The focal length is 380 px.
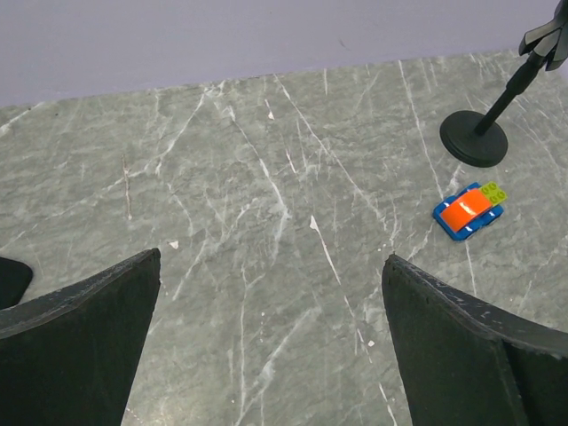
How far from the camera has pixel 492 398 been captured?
0.070 meters

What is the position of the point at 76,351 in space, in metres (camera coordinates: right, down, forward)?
(-0.050, 0.033, 0.092)

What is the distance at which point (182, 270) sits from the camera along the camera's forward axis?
45.0 centimetres

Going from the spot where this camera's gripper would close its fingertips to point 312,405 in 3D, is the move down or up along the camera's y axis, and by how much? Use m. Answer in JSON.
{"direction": "down", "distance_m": 0.182}

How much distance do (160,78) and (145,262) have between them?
520 mm

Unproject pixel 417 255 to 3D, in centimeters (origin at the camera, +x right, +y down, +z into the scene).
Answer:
(17.5, 5.5, 50.2)

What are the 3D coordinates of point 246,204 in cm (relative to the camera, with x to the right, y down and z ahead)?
(-5.0, -1.1, 50.6)

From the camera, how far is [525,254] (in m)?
0.525

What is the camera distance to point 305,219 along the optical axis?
0.505 metres

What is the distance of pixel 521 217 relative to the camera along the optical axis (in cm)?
55.6

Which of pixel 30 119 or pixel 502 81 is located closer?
pixel 30 119

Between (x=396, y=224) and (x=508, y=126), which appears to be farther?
(x=508, y=126)

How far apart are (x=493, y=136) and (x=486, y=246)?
201mm

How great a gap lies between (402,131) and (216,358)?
0.437 metres

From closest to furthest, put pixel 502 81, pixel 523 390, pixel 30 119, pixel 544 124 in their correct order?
pixel 523 390 → pixel 30 119 → pixel 544 124 → pixel 502 81

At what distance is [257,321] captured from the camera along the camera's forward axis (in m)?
0.431

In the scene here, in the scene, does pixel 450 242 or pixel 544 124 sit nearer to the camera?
pixel 450 242

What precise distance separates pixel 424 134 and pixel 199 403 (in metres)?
0.503

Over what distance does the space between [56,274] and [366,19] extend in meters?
0.571

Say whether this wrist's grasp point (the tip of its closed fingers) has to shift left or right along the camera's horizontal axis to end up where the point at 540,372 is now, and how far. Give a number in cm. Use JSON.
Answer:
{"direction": "right", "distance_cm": 4.4}

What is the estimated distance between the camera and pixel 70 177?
0.493 m

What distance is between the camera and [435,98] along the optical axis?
0.662 metres

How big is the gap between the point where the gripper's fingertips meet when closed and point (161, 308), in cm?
31.7

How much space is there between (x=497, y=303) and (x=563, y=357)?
0.495 meters

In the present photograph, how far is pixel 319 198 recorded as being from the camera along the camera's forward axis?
1.724 ft

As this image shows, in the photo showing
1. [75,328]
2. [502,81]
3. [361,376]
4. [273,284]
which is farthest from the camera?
[502,81]

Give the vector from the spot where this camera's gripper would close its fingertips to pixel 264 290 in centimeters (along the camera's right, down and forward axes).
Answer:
(-1.7, 7.3, 30.1)
